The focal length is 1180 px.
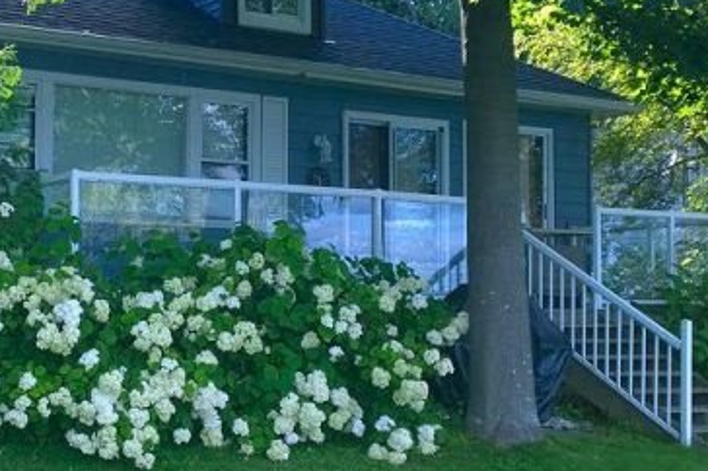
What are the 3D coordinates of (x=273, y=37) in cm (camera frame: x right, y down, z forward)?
(-93, -226, 1342)

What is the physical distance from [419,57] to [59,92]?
16.2 feet

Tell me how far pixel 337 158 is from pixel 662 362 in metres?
4.51

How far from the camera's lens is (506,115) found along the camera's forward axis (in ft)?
31.1

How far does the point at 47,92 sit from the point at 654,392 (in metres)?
6.45

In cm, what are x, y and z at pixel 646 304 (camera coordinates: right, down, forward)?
(306, 72, 1239)

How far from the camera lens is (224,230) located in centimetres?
986

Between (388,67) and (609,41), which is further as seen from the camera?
(388,67)

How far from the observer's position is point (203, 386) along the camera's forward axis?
7950 mm

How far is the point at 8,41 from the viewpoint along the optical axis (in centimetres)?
1121

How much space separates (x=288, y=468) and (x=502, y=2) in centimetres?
387

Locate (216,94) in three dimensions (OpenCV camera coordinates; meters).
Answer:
(-1.50, -1.54, 12.80)

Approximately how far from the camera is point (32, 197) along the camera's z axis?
8.58 m

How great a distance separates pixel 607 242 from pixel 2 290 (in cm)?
697

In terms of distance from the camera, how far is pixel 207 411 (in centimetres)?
794

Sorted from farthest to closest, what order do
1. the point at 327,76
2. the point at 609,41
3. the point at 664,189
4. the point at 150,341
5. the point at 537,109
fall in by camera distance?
the point at 664,189 > the point at 537,109 > the point at 327,76 > the point at 609,41 > the point at 150,341

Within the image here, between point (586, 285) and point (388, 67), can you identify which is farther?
point (388, 67)

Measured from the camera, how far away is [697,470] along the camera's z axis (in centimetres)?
908

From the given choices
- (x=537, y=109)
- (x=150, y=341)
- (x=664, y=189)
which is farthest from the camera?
(x=664, y=189)

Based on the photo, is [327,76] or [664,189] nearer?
[327,76]

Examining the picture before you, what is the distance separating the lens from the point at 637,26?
9.84 metres

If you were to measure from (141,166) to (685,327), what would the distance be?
5773 mm

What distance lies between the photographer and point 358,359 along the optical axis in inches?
347
